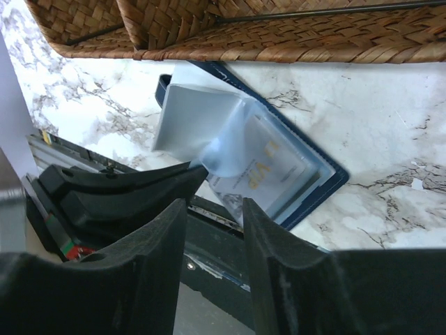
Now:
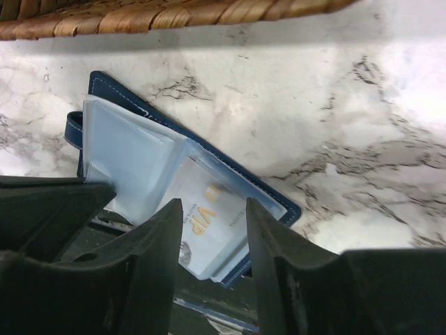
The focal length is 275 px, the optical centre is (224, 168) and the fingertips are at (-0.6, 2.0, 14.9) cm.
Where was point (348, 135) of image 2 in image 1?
[440, 154]
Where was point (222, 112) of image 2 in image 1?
[318, 123]
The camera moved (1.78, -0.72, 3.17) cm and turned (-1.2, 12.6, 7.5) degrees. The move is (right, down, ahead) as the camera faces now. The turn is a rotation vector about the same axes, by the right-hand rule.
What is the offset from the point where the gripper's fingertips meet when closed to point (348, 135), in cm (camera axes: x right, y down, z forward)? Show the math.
In image 1: (440, 154)
Lens distortion: small
With the camera's turn undone = (440, 154) rotated by (1.2, -12.6, -7.5) degrees = (353, 129)
Parallax in y = 129 - 135 = -6 px, too small to triangulate
Depth by eye ≈ 13.4 cm
Right of the camera = (x - centre x) · depth / focal length = (348 - 224) · 13.4 / 275 = 6.0 cm
Down from the camera = (y - centre y) · depth / focal length = (135 - 168) · 13.4 / 275 = -1.6 cm
From the fingertips = (right, down, depth) - fingertips = (6.0, -1.6, 13.4) - (-0.6, 2.0, 14.9) = (6.6, -3.6, -1.5) cm
Would closing now pinch that exact spot? no
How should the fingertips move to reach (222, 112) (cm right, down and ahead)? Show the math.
In image 1: (318, 123)
Lens distortion: small
With the camera's turn undone = (318, 123) rotated by (1.2, -12.6, -7.5) degrees = (248, 112)
Parallax in x = 248 - 222 = 26 px
Pixels from centre = 248 - 224 = 24 px
Depth = (focal length · move right - pixels from centre · move ahead) / parallax = (275 · 1.78 - 24 · 3.17) / 26 = (489.5 - 76.08) / 26 = 413.42 / 26 = 15.9 cm
Right of the camera = (x - centre x) · depth / focal length = (222 - 224) · 15.9 / 275 = -0.1 cm
Down from the camera = (y - centre y) · depth / focal length = (112 - 168) · 15.9 / 275 = -3.2 cm
From the fingertips = (right, down, depth) - fingertips = (-0.1, -3.2, 15.9) - (-0.6, 2.0, 14.9) = (0.5, -5.2, 1.0) cm
Would closing now pinch that exact spot? no
